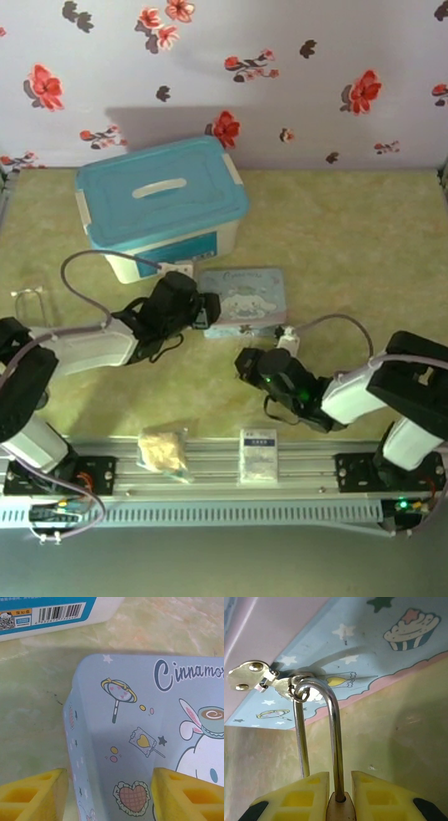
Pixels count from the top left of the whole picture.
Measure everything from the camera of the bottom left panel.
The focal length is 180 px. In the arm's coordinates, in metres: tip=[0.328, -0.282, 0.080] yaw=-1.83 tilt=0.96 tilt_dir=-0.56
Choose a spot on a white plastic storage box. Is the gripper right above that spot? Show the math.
White plastic storage box: at (28, 615)
Where the gripper would land: (109, 766)
Error right in the image ~ -0.057 m
Error up in the image ~ 0.111 m
Image right, in the arm's axes = (cos(yaw), sin(yaw)) = (cos(-1.83), sin(-1.83)) = (-0.256, -0.967)
Image up, in the arm's axes = (-sin(yaw), cos(yaw)) = (0.967, -0.256)
Move = error right * image right + error up * image up = -0.057 * (-0.256, -0.967) + 0.111 * (0.967, -0.256) = (0.122, 0.027) m
Goal = tip + move = (0.328, -0.282) + (0.122, 0.027) = (0.450, -0.255) m
Distance to move = sqrt(0.122**2 + 0.027**2) = 0.125 m
Lined up (within 0.02 m)? 0.125 >= 0.02, so no
